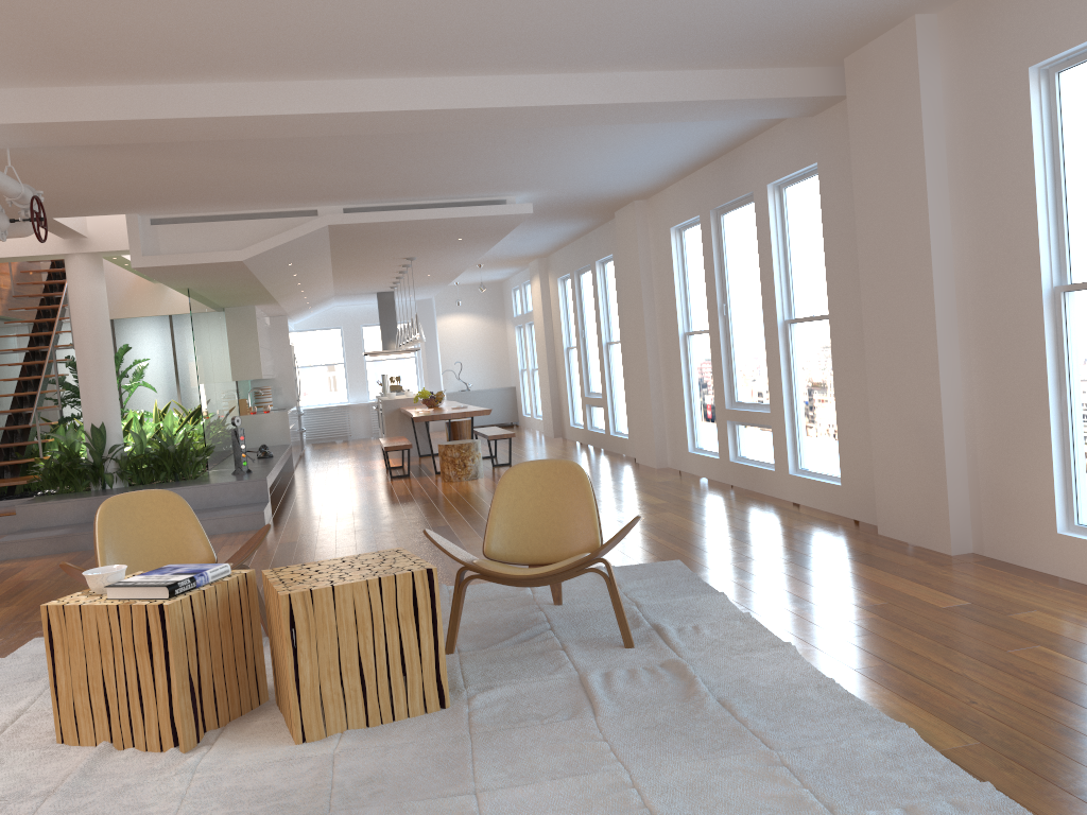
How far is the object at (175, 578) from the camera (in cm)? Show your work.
Edges: (112, 598), (228, 563)
Physical span ≈ 43.9 cm
Span in the image = √((228 − 112)² + (598 − 563)²) = 121 px
Focal length ≈ 940 px
Depth = focal length × physical span / span in the image = 940 × 43.9 / 121 = 341.0 cm
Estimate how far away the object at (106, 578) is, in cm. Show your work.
Edges: (83, 575), (126, 565)
Physical span ≈ 16.3 cm
Span in the image = √((126 − 83)² + (575 − 565)²) = 44 px
Depth = focal length × physical span / span in the image = 940 × 16.3 / 44 = 348.2 cm
